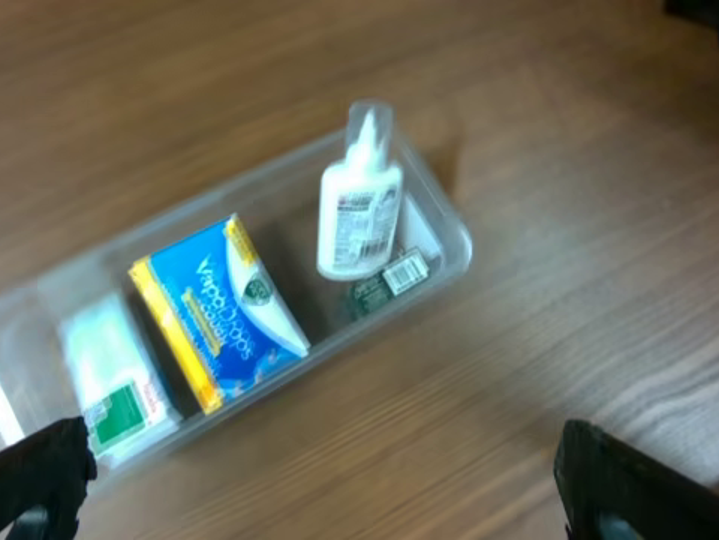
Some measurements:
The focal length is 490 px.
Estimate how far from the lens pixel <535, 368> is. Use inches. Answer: 17.4
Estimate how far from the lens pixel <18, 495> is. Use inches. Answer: 2.8
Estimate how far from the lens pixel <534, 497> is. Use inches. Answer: 16.4
